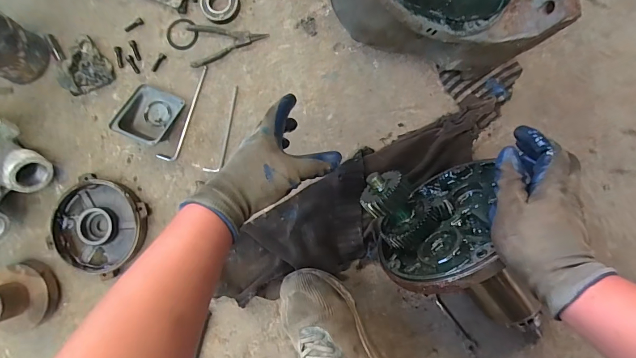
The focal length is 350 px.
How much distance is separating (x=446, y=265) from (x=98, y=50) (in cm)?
67.7

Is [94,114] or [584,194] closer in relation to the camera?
[584,194]

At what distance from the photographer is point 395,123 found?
0.587 meters

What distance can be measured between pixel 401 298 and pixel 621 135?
1.436 feet

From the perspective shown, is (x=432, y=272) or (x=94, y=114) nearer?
(x=432, y=272)

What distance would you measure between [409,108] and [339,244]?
0.255 metres

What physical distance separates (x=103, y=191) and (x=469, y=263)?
588 mm

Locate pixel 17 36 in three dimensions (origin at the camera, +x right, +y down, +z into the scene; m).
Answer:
(-0.500, -0.238, 0.578)

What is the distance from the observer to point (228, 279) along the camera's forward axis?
0.565 meters

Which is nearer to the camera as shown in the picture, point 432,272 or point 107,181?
point 432,272

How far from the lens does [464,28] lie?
435mm

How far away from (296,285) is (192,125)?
330 mm

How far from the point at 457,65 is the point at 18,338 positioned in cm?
83.4

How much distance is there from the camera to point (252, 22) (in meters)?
0.620

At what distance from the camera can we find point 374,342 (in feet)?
1.818

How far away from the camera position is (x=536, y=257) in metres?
0.313

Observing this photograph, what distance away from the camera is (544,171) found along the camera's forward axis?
1.119 ft

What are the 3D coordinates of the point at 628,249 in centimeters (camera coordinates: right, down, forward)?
(48.6, 11.0, 54.3)

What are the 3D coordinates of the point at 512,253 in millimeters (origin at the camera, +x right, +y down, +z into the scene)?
(183, 70, 326)

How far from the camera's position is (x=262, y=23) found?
0.617 meters

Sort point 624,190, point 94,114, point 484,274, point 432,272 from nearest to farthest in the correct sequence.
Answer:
point 484,274 → point 432,272 → point 624,190 → point 94,114

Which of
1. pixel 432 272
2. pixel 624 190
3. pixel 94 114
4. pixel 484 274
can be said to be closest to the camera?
pixel 484 274

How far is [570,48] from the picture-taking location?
0.567 meters
